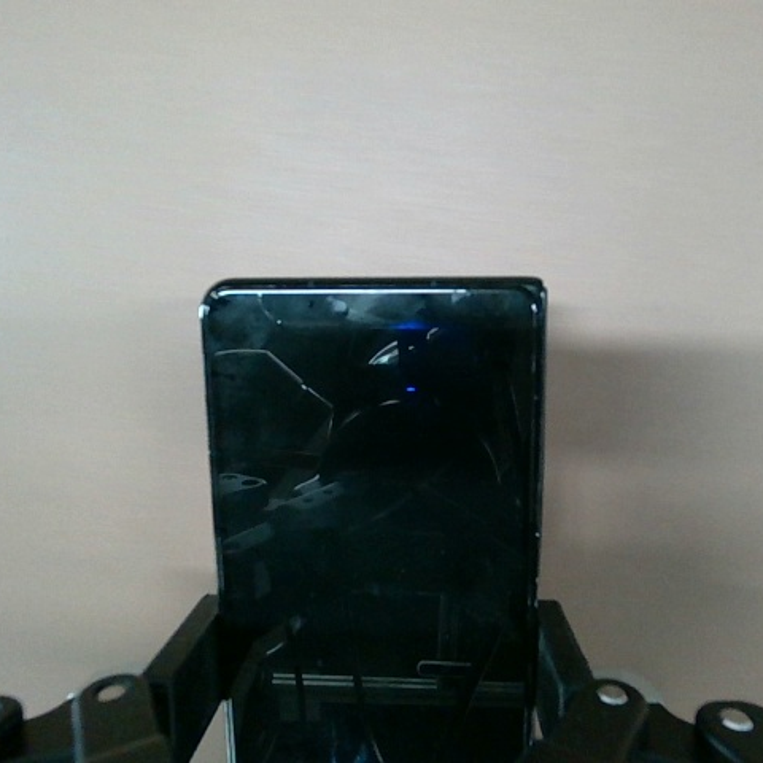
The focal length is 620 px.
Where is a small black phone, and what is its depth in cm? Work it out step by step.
Location: (374, 406)
Endpoints: (215, 520), (539, 520)
Size in pixels = 539 - 215 = 324 px
Actual size ~ 6.8 cm
Distance = focal length * actual size / size in pixels = 620 * 6.8 / 324 = 13.0 cm
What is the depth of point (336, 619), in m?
0.13
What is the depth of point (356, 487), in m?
0.13
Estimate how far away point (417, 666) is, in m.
0.13
